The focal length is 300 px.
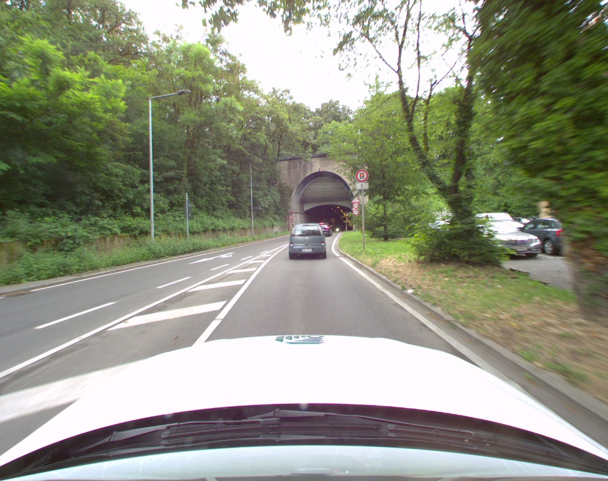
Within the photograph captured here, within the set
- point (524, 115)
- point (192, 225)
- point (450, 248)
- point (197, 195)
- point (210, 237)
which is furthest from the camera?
point (197, 195)

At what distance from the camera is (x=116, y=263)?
39.0 feet

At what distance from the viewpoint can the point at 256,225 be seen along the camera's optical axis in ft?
113

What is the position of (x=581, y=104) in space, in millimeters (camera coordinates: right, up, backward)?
(2879, 1399, -3098)

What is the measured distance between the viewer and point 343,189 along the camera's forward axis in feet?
179

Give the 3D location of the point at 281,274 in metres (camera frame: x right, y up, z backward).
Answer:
(-0.72, -1.02, -9.26)

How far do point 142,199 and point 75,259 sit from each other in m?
7.29

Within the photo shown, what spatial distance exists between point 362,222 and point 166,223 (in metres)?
12.7

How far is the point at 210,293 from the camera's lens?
22.8ft

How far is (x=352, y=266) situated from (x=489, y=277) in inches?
184

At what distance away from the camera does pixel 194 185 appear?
24.0 meters

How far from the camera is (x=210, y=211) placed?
26.0 meters

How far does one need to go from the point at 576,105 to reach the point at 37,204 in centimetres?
1829

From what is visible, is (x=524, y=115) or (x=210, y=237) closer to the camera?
(x=524, y=115)

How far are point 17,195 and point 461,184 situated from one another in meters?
15.5

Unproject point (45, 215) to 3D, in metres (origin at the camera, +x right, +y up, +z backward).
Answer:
(-10.57, 1.02, -11.84)

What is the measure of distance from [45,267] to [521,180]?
12.5 m

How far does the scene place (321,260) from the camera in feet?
41.8

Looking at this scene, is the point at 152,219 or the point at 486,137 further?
the point at 152,219

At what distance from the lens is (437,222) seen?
8213mm

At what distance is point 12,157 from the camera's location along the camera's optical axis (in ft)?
31.7

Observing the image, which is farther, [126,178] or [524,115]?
[126,178]

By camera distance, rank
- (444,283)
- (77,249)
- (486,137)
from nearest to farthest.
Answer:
(486,137) → (444,283) → (77,249)
